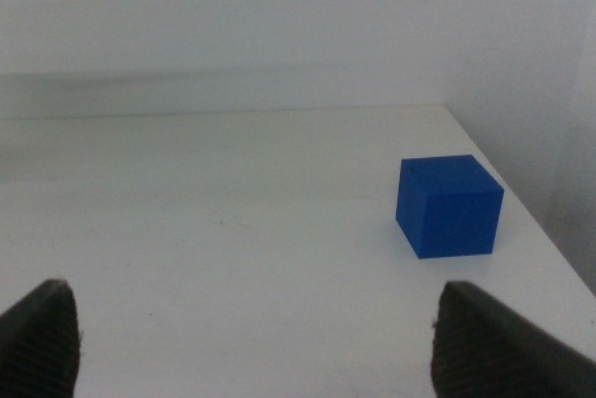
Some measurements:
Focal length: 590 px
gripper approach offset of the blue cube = 24 centimetres
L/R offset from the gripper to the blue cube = Right 13 centimetres
